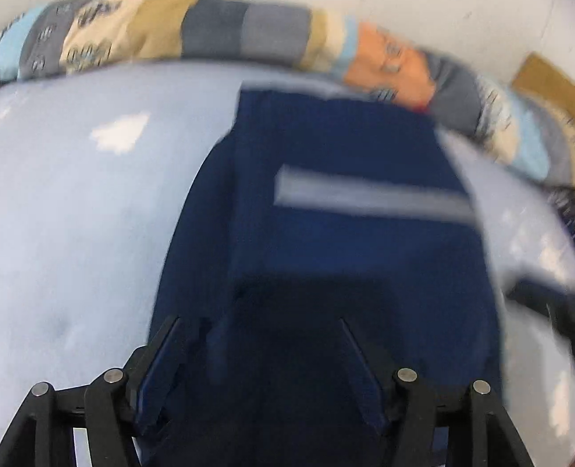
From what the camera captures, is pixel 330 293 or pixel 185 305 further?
pixel 330 293

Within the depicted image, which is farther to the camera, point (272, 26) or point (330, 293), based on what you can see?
point (272, 26)

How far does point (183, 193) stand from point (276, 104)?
0.393 feet

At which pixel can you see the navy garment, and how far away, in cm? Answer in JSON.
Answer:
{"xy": [330, 262], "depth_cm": 17.5}

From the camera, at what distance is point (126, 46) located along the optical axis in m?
0.351

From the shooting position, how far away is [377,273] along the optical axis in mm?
180

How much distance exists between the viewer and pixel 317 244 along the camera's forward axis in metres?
0.179

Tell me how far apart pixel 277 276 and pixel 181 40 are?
455 mm

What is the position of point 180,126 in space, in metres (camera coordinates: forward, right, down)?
(0.282, -0.122, -0.127)

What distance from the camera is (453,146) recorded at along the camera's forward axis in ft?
1.446

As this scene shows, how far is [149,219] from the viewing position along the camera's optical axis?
0.660 feet

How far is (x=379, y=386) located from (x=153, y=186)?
231 mm

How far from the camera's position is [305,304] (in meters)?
0.158

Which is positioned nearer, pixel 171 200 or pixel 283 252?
pixel 283 252

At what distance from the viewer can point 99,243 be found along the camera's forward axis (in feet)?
0.583

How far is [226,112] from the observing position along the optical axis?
317 millimetres

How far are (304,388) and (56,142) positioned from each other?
1.225 feet

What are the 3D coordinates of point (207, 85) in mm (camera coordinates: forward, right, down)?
(356, -115, -226)
